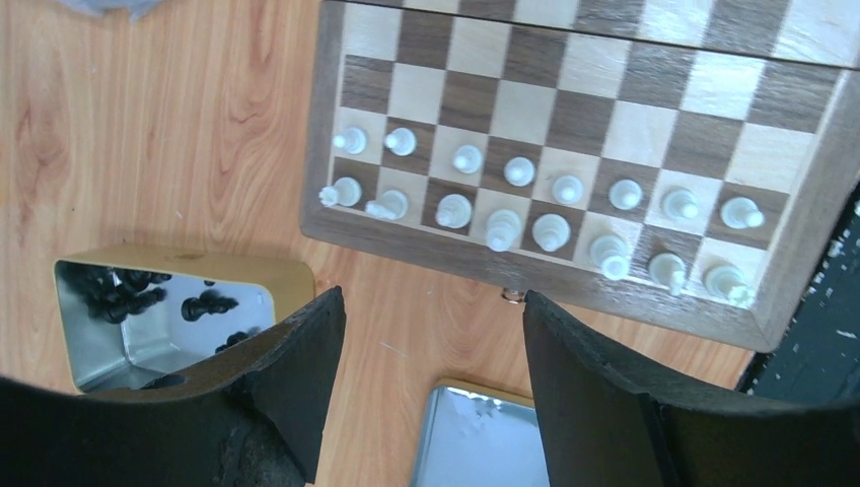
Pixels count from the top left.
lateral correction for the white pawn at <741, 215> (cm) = 14.6 right
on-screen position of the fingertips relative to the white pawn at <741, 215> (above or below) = below
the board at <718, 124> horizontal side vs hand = right
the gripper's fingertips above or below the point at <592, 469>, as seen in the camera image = above
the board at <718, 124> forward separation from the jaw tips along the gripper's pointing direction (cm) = 10.3
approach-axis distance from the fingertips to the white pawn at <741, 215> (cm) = 6.3
